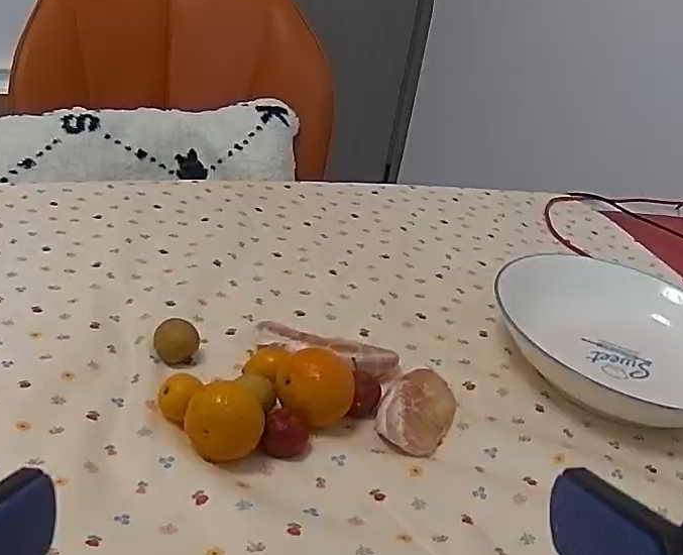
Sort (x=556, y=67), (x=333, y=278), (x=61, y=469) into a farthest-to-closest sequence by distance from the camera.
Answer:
(x=556, y=67)
(x=333, y=278)
(x=61, y=469)

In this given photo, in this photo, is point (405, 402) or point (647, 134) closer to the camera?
point (405, 402)

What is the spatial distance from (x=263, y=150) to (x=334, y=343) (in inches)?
25.26

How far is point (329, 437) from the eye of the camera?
1.290ft

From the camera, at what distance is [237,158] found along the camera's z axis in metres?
1.023

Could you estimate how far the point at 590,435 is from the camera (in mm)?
438

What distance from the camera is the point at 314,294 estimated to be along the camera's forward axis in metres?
0.537

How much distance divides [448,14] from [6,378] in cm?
191.8

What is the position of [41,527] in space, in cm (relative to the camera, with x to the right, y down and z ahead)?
(-5.4, 4.6, 12.4)

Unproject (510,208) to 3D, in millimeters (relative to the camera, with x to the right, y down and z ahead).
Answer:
(179, -73, 777)

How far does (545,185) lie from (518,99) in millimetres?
240

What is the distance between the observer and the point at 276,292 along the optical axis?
527mm

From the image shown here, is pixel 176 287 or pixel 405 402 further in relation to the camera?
pixel 176 287

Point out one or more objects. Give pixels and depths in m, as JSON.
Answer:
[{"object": "white cushion", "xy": [124, 141], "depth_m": 0.932}, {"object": "fruits", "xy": [267, 393], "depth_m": 0.387}, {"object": "tabletop", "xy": [72, 268], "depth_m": 0.508}, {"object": "orange chair", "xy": [169, 66], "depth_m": 1.076}]

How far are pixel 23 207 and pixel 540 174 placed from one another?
1.346 m

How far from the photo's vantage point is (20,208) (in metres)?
0.581

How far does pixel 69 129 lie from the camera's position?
35.03 inches

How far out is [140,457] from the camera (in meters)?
0.351
